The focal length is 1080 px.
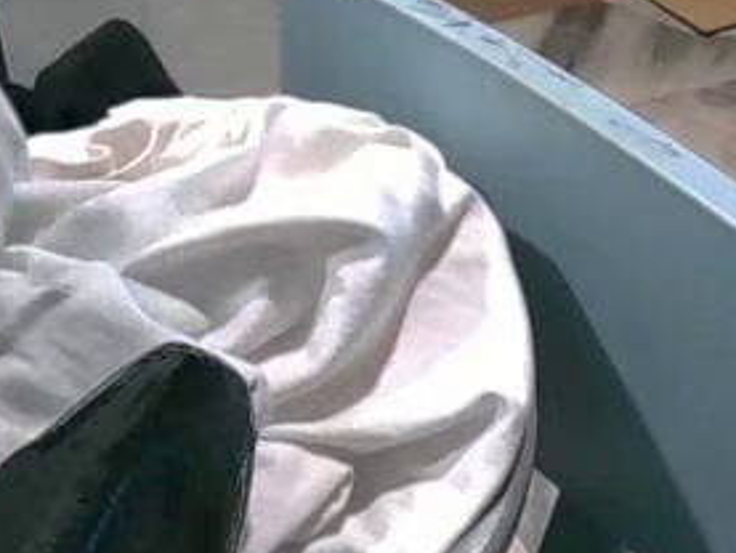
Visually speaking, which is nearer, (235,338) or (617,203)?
(235,338)

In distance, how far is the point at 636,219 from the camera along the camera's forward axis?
0.440 meters

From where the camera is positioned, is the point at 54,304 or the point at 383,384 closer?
the point at 54,304

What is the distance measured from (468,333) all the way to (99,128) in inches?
7.43

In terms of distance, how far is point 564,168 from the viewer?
18.43 inches

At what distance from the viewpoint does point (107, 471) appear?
7.5 centimetres

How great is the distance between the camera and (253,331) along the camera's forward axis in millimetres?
375

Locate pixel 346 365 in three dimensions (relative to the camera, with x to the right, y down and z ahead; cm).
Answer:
(-0.7, 3.2, 38.1)

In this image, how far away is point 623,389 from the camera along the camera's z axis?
0.469m

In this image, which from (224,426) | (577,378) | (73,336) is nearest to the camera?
(224,426)

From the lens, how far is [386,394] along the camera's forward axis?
1.251ft

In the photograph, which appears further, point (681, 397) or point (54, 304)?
point (681, 397)

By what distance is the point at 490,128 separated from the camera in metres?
0.502

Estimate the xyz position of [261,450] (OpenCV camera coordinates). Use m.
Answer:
(-0.033, 0.056, 0.349)

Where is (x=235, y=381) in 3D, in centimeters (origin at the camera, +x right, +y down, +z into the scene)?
(-1.2, 1.0, 10.1)

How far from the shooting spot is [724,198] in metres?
0.414

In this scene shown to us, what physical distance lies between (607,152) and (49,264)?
0.226 m

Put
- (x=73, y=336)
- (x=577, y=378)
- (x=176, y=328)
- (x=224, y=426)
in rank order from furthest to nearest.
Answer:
(x=577, y=378), (x=176, y=328), (x=73, y=336), (x=224, y=426)

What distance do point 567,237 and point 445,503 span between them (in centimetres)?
16.4

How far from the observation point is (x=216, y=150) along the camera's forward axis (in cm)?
45.7

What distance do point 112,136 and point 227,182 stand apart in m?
0.078

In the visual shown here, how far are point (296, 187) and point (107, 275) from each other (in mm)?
90

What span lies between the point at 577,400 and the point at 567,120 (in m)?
0.131
